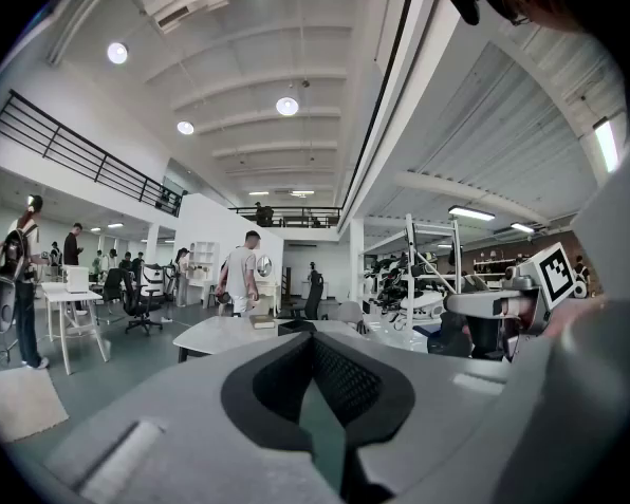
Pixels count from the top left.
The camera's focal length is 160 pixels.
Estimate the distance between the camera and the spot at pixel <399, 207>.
~3.34 m
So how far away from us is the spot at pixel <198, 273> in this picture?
~4.10 m
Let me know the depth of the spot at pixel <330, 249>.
~6.40 m
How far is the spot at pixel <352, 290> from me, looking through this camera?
~3.32 m
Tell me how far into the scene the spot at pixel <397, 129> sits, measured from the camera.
~1.20 m
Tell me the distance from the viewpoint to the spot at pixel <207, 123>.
~4.13 m
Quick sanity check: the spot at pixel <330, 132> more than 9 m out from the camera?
No
